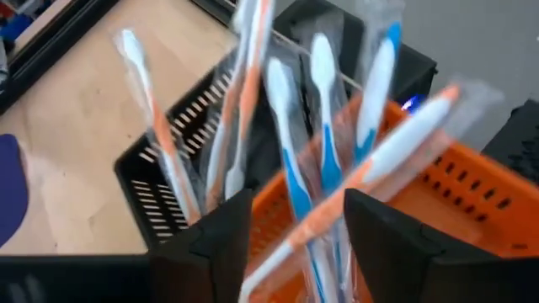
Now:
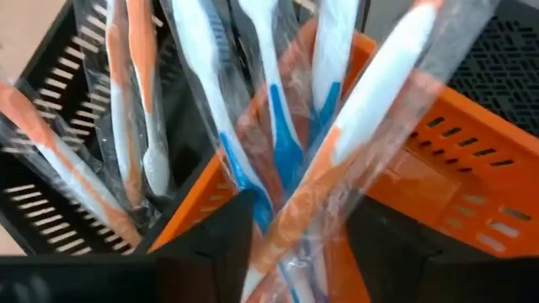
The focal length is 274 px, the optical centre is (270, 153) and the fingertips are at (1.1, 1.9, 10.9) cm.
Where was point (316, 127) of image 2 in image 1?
[354, 158]
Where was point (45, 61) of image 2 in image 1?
[185, 103]
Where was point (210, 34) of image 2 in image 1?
[287, 88]
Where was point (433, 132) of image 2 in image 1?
[450, 179]
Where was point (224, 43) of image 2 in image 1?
[295, 94]
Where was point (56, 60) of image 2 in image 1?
[191, 103]
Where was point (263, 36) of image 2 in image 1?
[323, 96]
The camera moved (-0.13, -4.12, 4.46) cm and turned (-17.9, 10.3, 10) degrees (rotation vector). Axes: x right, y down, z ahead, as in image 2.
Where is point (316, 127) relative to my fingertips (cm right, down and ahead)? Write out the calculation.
In image 1: (354, 158)
Lens distortion: small
Without the rotation = (354, 158) rotated by (17.9, -10.3, -10) degrees = (297, 61)
Parallax in y = 61 − 127 = -66 px
Pixels from centre = 61 − 153 = -92 px
Depth = (focal length × move down − pixels from centre × move ahead) / parallax = (274 × (-4.12) − (-92) × 4.46) / (-66) = (-1128.88 − (-410.32)) / (-66) = -718.56 / (-66) = 10.9 cm
Right of the camera = (x − centre x) × depth / focal length = (316 − 270) × 10.9 / 274 = 1.8 cm
Down from the camera = (y − centre y) × depth / focal length = (127 − 153) × 10.9 / 274 = -1.0 cm
From the fingertips = (right, down, depth) − fingertips = (1.8, -1.0, 10.9) − (1.1, 1.9, 10.9) = (0.7, -2.9, 0.0) cm
Between the fingers? no
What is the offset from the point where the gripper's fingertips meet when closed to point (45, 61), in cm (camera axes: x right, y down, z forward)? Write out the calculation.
In image 1: (185, 103)
Lens distortion: small
Without the rotation = (185, 103) rotated by (17.9, -10.3, -10) degrees = (96, 22)
Parallax in x = 96 − 45 = 51 px
Pixels from centre = 96 − 270 = -174 px
Depth = (focal length × move right − pixels from centre × move ahead) / parallax = (274 × (-0.13) − (-174) × 4.46) / 51 = (-35.62 − (-776.04)) / 51 = 740.42 / 51 = 14.5 cm
Right of the camera ≈ -12.1 cm
Down from the camera ≈ -4.9 cm
From the fingertips = (right, down, depth) − fingertips = (-12.1, -4.9, 14.5) − (1.1, 1.9, 10.9) = (-13.2, -6.8, 3.6) cm
Between the fingers? no
